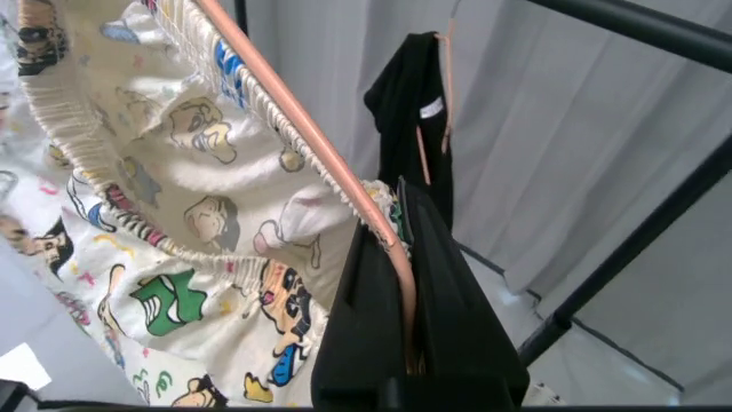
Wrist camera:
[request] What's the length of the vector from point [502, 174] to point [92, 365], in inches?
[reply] About 55.6in, straight-line.
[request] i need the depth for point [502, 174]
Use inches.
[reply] 49.4in, roughly.
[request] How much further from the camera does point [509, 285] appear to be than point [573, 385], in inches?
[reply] Around 7.8in deeper.
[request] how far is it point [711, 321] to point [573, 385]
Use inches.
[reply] Best guess: 17.5in.
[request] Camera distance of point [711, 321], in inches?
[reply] Approximately 42.1in.
